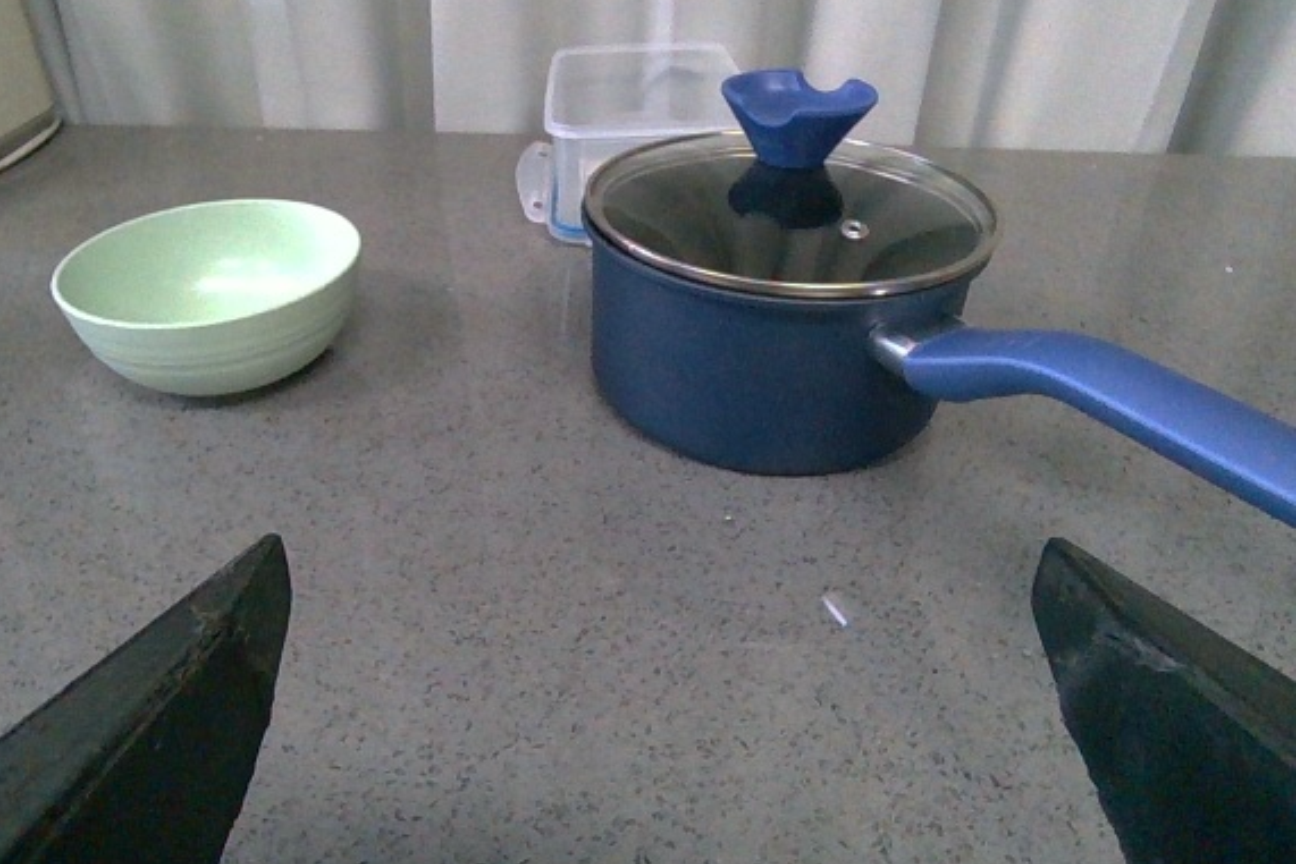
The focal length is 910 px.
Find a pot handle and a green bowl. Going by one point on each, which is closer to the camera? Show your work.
Pot handle: at (1176, 416), depth ≈ 24.3 cm
Green bowl: at (203, 300), depth ≈ 47.2 cm
Comparison: 24.3 < 47.2
Answer: pot handle
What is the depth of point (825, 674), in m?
0.285
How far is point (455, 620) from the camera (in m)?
0.304
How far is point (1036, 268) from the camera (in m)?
0.545
